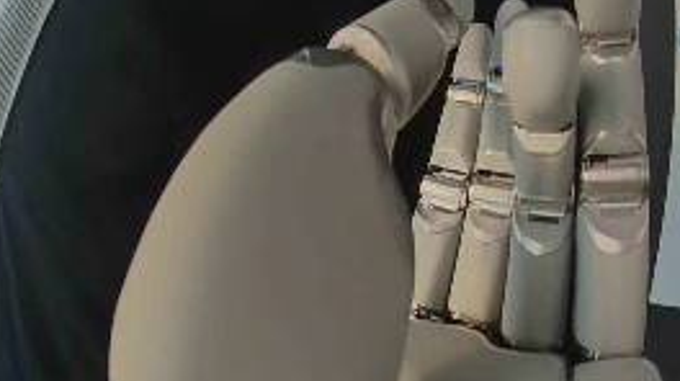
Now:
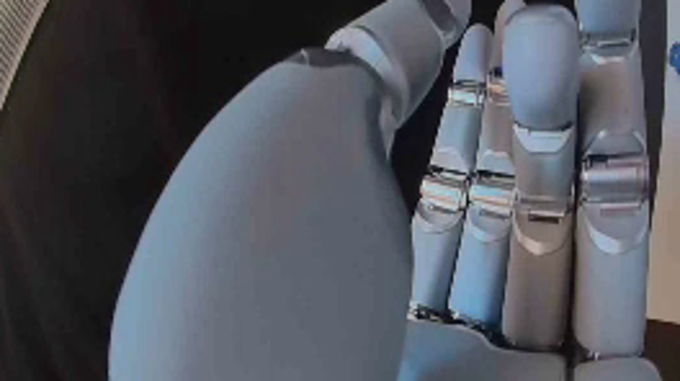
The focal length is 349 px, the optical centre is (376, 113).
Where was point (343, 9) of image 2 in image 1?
[348, 6]
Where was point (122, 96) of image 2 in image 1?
[128, 96]
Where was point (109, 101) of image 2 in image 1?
[115, 102]
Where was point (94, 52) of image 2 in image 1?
[99, 54]
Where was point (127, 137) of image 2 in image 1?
[134, 137]
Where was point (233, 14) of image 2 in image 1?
[237, 10]
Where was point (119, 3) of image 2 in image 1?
[124, 4]
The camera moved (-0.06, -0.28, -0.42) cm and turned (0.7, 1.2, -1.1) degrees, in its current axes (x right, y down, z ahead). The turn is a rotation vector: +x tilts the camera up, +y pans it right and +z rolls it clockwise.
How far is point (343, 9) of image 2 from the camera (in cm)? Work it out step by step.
In image 1: (348, 6)
Lens distortion: too large to triangulate
Depth: about 71.8 cm
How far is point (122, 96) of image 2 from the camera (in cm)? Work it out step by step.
In image 1: (128, 96)
Lens distortion: too large to triangulate
Depth: about 75.4 cm
